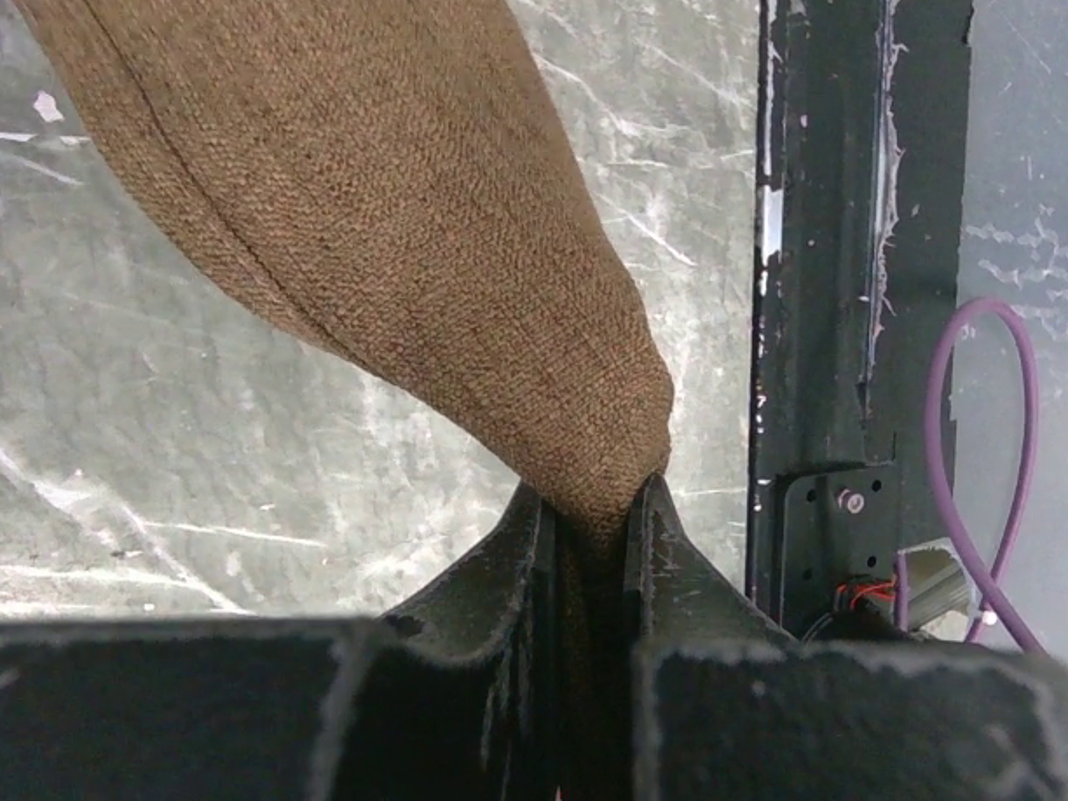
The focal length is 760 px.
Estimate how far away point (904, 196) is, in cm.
36.3
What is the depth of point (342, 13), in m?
0.123
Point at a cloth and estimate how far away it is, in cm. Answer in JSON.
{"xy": [374, 206], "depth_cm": 11.2}
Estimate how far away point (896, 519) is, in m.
0.390
